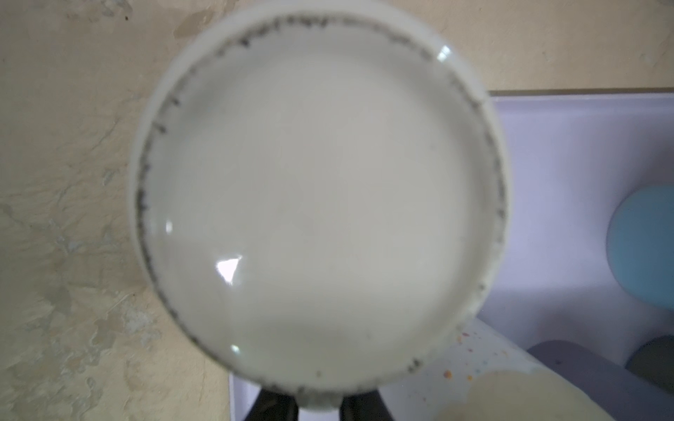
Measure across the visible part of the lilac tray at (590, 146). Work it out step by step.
Physical size ~ 16.3 cm
Opposite edges: (576, 95), (576, 342)
Size in pixels = 342 - 95 = 247 px
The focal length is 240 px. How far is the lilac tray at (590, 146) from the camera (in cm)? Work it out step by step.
Depth = focal length * physical size / size in pixels = 240 * 16.3 / 247 = 15.8 cm
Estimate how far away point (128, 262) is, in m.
0.156
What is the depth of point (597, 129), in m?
0.169
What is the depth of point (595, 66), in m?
0.172
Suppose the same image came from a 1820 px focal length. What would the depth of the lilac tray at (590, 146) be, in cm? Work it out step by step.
Depth = focal length * physical size / size in pixels = 1820 * 16.3 / 247 = 120.1 cm
